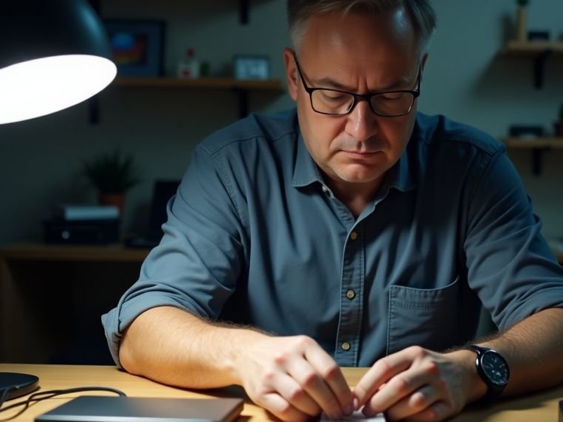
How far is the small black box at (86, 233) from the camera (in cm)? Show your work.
Edges: (43, 230), (120, 232)
True span ≈ 30.3 cm
Apparent span = √((120 - 43)² + (232 - 230)²) = 77 px
Focal length ≈ 740 px
Depth = focal length · true span / apparent span = 740 · 30.3 / 77 = 291.2 cm
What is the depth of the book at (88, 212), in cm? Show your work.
Edges: (56, 213), (119, 213)
True span ≈ 25.3 cm
Apparent span = 119 - 56 = 63 px
Depth = focal length · true span / apparent span = 740 · 25.3 / 63 = 297.2 cm
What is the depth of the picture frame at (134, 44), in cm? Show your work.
Edges: (103, 24), (166, 25)
True span ≈ 27.8 cm
Apparent span = √((166 - 103)² + (25 - 24)²) = 63 px
Depth = focal length · true span / apparent span = 740 · 27.8 / 63 = 326.5 cm
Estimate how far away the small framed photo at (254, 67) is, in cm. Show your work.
Edges: (232, 67), (270, 68)
True span ≈ 16.2 cm
Apparent span = √((270 - 232)² + (68 - 67)²) = 38 px
Depth = focal length · true span / apparent span = 740 · 16.2 / 38 = 315.5 cm
